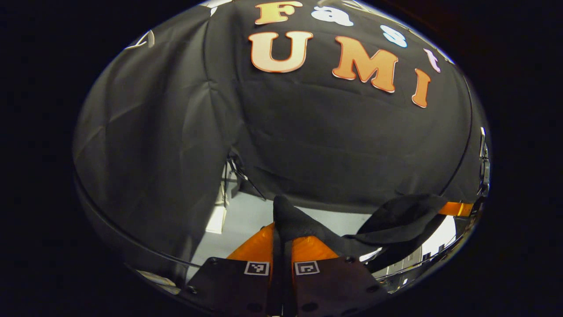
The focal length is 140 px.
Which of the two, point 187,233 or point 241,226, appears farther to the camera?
point 241,226

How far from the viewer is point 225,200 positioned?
0.977m

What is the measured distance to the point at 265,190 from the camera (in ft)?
3.526

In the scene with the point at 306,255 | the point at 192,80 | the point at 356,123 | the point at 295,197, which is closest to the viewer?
the point at 306,255

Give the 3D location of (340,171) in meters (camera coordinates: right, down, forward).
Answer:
(0.384, 0.079, 0.854)

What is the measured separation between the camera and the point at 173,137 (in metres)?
0.503

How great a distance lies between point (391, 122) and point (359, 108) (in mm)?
222

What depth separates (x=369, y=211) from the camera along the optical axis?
3.167ft

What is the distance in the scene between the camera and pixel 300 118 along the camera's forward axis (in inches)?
27.81

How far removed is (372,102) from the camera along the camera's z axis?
561 mm

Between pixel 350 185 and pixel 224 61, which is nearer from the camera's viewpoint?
pixel 224 61

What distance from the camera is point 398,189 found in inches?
29.77

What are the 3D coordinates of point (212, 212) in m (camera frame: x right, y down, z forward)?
(-0.510, 0.439, 0.882)

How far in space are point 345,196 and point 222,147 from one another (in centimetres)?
95.3

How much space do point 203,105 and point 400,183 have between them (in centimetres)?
136.1

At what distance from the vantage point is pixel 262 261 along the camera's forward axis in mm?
70

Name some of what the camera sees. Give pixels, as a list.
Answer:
- black garment [395,216]

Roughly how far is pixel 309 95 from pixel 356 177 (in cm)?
66.0
